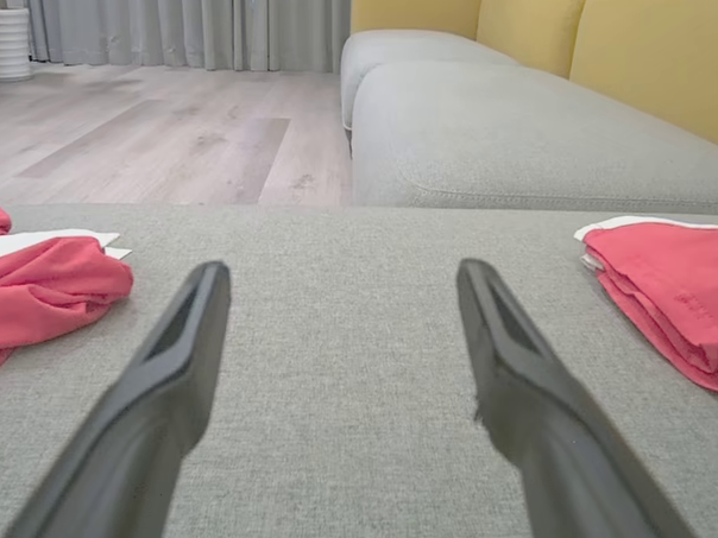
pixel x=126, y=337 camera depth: 12.2 in
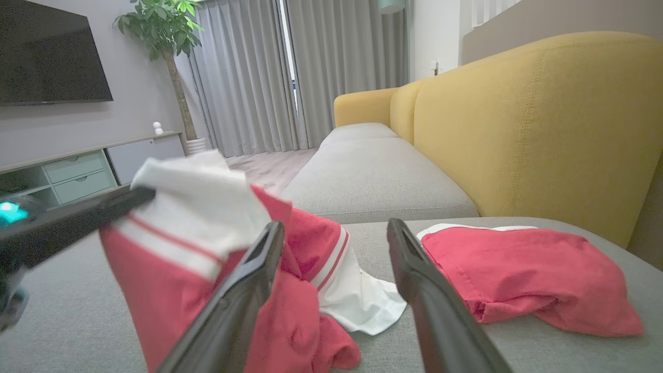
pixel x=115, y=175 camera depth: 81.6 in
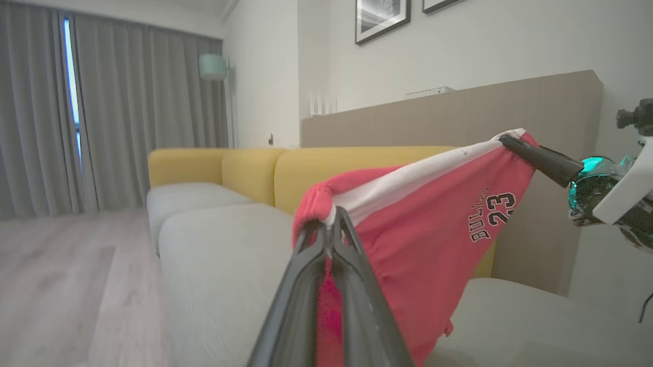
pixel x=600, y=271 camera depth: 31.8 in
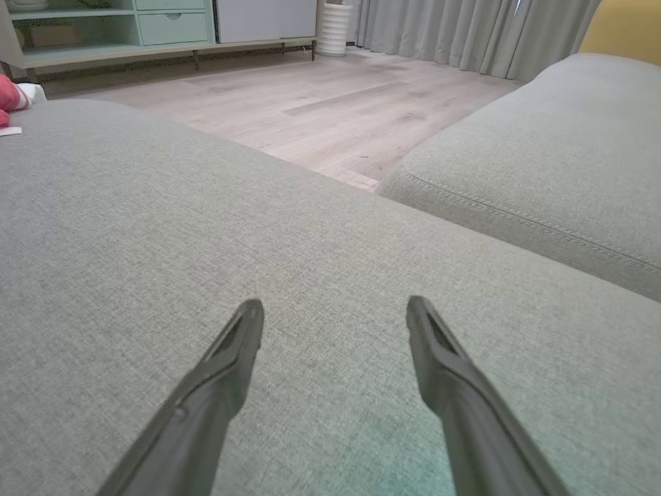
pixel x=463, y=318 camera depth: 6.7 in
